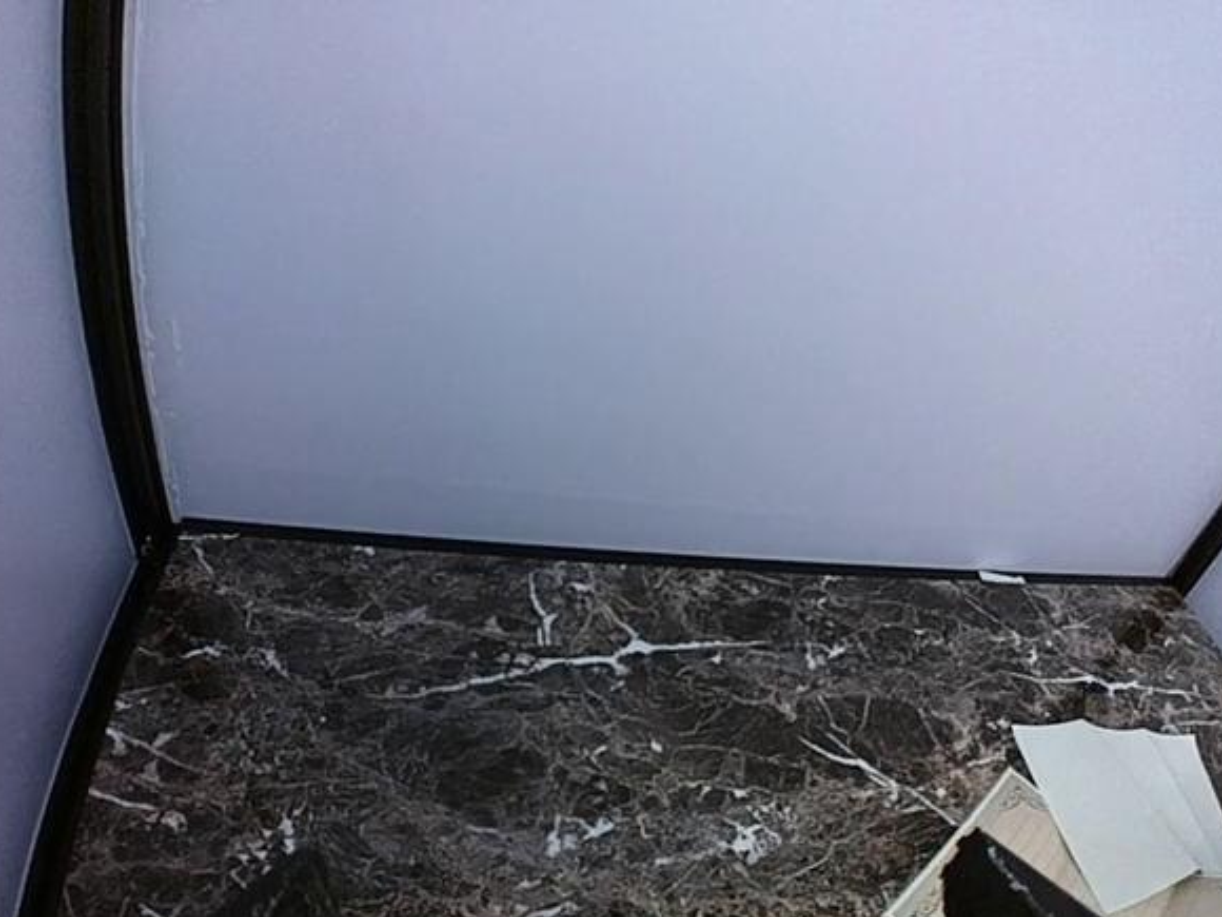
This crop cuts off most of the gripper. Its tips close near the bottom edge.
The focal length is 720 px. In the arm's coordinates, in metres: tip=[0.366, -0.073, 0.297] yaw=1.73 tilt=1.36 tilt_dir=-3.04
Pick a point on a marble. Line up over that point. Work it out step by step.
Marble: pixel (582, 785)
Going straight down, the gripper lands: below the picture
Error right in the picture: about 0.032 m
Error up in the picture: about 0.191 m
Picture right, in the arm's axes = (cos(yaw), sin(yaw)) = (cos(1.73), sin(1.73)) = (-0.159, 0.987)
Picture up, in the arm's axes = (-sin(yaw), cos(yaw)) = (-0.987, -0.159)
Move = error right * picture right + error up * picture up = 0.032 * (-0.159, 0.987) + 0.191 * (-0.987, -0.159) = (-0.194, 0.001) m
Goal = tip + move = (0.366, -0.073) + (-0.194, 0.001) = (0.172, -0.072) m
Length of the move = sqrt((-0.194)^2 + 0.001^2) = 0.194 m
Lined up before moving (within 0.02 m)? 0.194 >= 0.02, so no
